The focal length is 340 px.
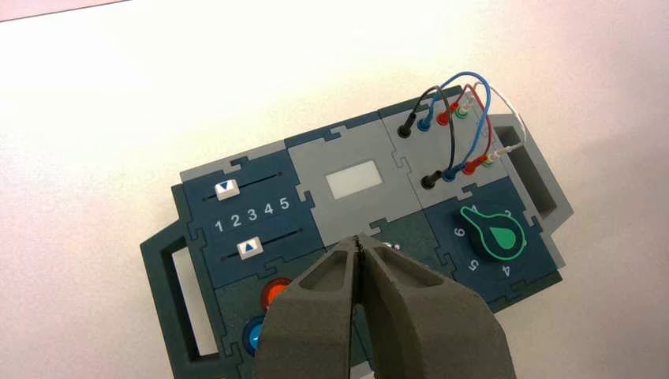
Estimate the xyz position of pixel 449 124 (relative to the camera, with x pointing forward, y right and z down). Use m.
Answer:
(0.350, 0.119, -0.070)

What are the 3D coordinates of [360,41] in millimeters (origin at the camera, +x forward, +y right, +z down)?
(461, 36, -204)

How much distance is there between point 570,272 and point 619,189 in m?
0.142

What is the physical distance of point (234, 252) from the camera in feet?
0.964

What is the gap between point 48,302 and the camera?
0.317m

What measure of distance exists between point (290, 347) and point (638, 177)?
572 millimetres

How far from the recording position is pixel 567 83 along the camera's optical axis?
48.6 centimetres

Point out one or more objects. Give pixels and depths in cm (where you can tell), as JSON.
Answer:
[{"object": "top switch", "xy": [392, 247]}, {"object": "green-marked knob", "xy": [497, 237], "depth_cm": 30.1}]

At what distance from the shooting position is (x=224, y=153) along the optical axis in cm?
38.5

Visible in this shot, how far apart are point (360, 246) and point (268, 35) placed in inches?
15.58

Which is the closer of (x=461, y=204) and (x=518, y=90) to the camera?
(x=461, y=204)

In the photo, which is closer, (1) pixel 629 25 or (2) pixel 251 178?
(2) pixel 251 178

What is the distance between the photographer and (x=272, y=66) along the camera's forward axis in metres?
0.430

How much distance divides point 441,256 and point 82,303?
34.1cm

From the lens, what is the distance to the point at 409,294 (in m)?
0.084

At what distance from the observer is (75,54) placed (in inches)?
15.14

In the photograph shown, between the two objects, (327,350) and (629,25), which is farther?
(629,25)

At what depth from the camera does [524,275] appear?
0.315 metres
